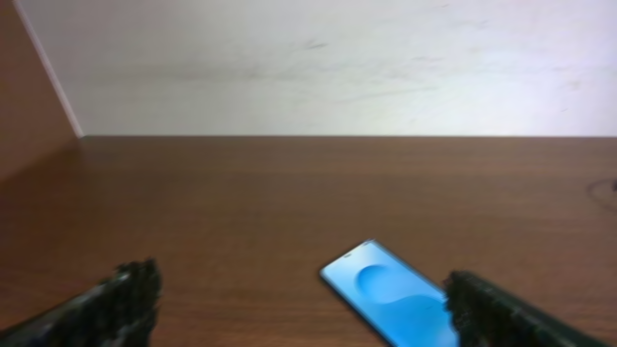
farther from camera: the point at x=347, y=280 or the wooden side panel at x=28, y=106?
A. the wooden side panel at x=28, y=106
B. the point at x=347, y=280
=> A
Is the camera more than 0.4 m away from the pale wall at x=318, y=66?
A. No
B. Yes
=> B
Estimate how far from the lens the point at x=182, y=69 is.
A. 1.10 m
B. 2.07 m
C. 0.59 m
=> C
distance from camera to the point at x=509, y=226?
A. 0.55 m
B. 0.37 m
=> B
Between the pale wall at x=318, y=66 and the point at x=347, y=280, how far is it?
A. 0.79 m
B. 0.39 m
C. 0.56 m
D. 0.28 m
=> B
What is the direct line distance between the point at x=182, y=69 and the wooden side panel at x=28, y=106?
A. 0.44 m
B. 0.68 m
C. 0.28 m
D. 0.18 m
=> C
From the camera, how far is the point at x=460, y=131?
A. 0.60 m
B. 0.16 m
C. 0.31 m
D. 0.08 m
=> A
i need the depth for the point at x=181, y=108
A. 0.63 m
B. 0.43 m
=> A
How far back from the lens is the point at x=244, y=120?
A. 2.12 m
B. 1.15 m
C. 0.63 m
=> C
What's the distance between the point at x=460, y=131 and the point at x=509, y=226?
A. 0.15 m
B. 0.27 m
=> B
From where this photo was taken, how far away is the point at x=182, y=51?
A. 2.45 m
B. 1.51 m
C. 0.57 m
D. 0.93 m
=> C
